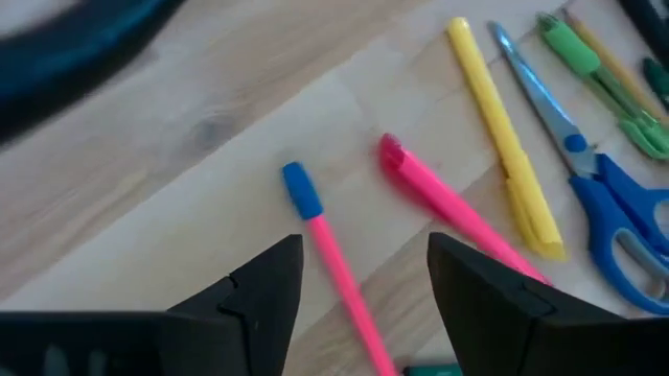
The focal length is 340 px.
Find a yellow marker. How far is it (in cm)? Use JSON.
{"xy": [502, 137], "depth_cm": 17.3}
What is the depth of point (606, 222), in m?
0.188
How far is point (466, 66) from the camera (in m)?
0.170
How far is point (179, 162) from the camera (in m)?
0.140
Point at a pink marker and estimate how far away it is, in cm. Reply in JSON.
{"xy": [450, 210], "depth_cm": 16.3}
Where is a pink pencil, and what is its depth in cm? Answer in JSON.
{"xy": [315, 213], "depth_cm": 14.8}
